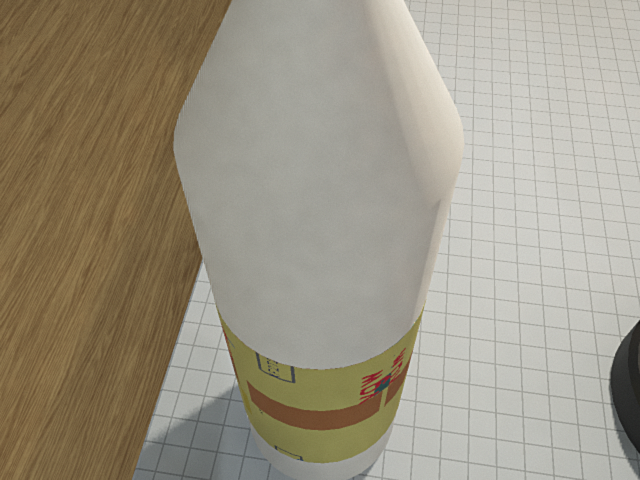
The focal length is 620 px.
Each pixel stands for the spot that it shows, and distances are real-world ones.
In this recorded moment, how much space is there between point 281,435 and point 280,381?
6.8 cm

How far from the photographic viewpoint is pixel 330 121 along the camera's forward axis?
150mm

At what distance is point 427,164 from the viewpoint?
0.167 meters

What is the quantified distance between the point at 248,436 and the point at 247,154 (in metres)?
0.253

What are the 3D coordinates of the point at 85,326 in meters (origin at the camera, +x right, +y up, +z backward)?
(-0.462, -0.170, -1.227)

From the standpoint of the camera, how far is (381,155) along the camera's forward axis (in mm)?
157

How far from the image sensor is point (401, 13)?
0.152 metres

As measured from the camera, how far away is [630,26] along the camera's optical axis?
59.9cm

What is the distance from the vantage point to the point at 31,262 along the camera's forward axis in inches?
51.85

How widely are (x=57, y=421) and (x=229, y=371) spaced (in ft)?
2.842

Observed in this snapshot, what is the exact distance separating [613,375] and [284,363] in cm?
24.9

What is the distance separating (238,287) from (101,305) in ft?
3.748

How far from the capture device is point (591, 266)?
1.436ft

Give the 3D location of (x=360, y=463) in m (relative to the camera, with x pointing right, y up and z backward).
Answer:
(0.022, -0.122, -0.339)

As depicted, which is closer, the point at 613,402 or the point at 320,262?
the point at 320,262

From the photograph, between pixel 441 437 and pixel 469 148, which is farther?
pixel 469 148

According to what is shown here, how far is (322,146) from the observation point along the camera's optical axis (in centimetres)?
15.2

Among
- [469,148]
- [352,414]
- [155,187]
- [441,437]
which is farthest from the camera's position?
[155,187]

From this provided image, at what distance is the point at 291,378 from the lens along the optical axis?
0.237 metres

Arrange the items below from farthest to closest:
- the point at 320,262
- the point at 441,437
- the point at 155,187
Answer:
the point at 155,187, the point at 441,437, the point at 320,262

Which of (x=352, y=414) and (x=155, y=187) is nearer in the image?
(x=352, y=414)

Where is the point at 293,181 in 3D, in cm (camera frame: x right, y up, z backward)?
(-0.7, 1.5, -15.7)

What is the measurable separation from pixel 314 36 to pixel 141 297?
1192mm
